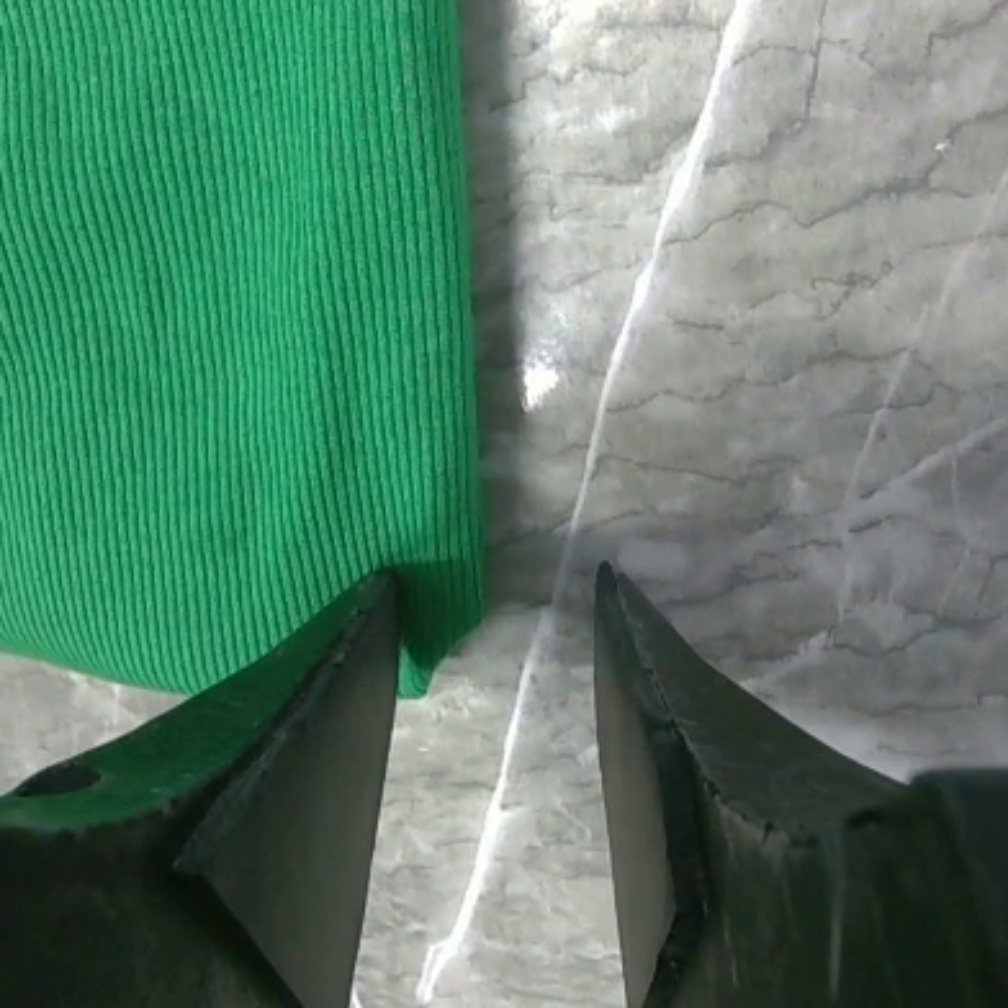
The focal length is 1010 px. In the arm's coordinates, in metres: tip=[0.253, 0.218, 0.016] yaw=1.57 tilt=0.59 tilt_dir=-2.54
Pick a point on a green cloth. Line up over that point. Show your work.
Green cloth: at (83, 363)
Going straight down, the gripper lands at: (495, 596)
Error right in the picture ≈ -0.058 m
Error up in the picture ≈ 0.033 m
Picture right, in the arm's axes = (cos(yaw), sin(yaw)) = (cos(1.57), sin(1.57)) = (0.001, 1.000)
Picture up, in the arm's axes = (-sin(yaw), cos(yaw)) = (-1.000, 0.001)
Move = error right × picture right + error up × picture up = -0.058 × (0.001, 1.000) + 0.033 × (-1.000, 0.001) = (-0.033, -0.058) m
Target = tip + move = (0.253, 0.218) + (-0.033, -0.058) = (0.220, 0.160) m
Distance to move = √((-0.033)² + (-0.058)²) = 0.067 m
Already lined up (within 0.02 m)? 0.067 ≥ 0.02, so no
